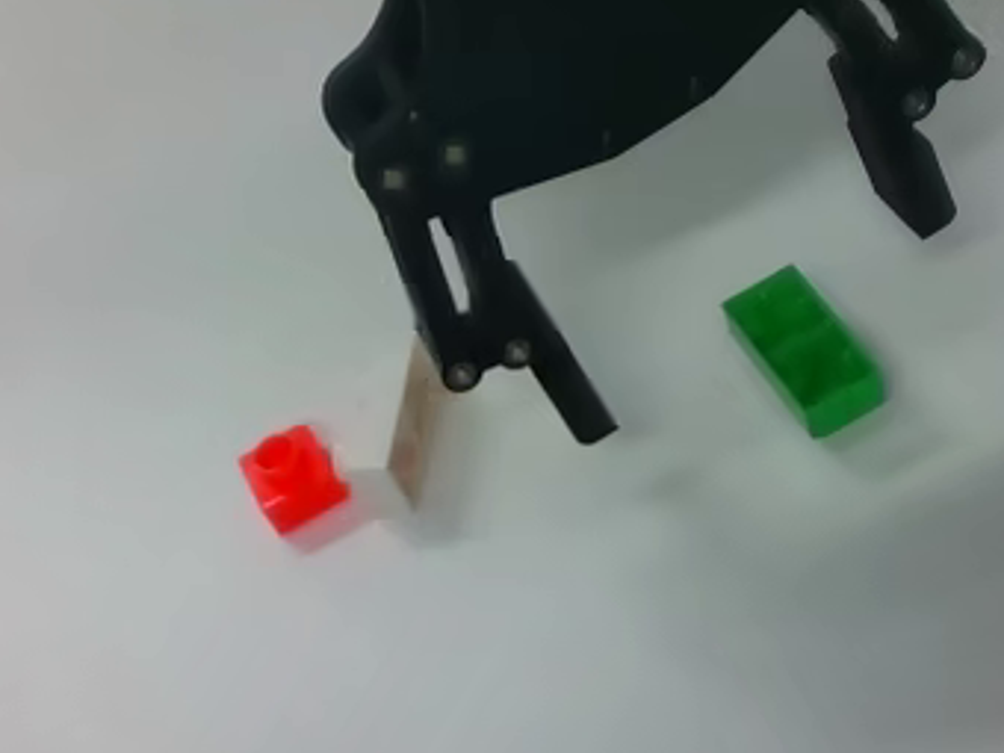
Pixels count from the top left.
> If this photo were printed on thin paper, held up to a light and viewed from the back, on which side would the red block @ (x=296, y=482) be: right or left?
Right
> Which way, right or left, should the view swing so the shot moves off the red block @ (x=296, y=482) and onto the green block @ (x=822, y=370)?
Right
